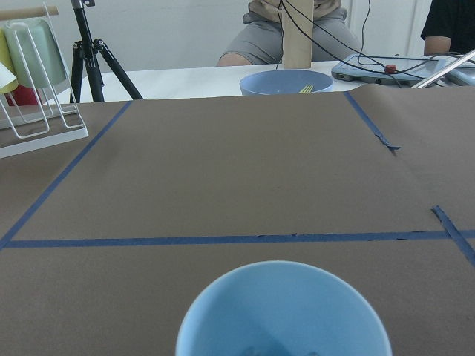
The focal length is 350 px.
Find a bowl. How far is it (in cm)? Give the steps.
Pixel: (279, 81)
Opposite edges: (239, 83), (332, 79)
Size in the image = sqrt((332 - 239)^2 + (83 - 79)^2) = 93 px
Physical size ≈ 19.8 cm
Distance = focal length * physical size / size in the image = 350 * 19.8 / 93 = 74.5 cm
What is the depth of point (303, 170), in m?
0.400
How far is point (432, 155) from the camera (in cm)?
41.1
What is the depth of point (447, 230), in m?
0.298
